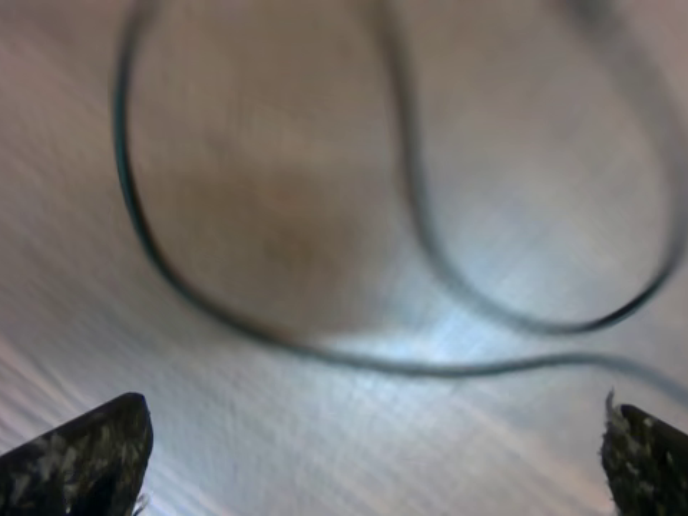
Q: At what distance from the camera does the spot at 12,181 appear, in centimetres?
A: That's 19.7 centimetres.
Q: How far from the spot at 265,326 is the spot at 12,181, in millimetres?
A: Around 116 millimetres, point to point.
